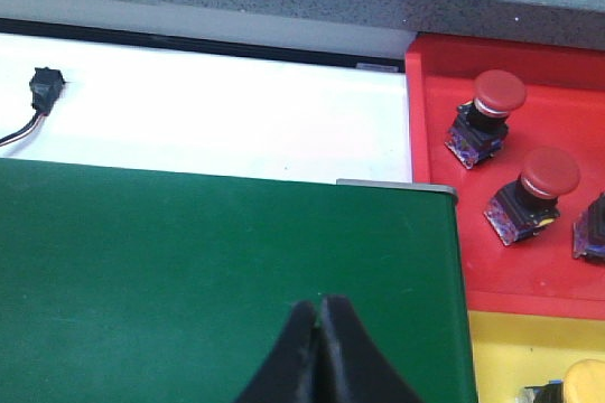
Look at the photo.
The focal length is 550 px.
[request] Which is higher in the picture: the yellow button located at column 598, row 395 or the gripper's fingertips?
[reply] the gripper's fingertips
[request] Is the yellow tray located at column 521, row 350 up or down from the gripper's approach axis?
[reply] down
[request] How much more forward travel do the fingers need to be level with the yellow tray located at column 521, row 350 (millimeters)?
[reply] 212 mm
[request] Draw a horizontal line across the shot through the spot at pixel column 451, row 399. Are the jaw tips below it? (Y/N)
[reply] N
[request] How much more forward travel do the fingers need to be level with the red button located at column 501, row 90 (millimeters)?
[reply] 297 mm
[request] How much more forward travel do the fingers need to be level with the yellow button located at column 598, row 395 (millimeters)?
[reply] 131 mm
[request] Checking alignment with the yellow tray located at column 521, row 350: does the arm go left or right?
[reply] right
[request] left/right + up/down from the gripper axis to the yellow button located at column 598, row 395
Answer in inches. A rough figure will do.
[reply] right by 6 in, then down by 5 in
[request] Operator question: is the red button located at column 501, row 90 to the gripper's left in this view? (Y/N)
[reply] N
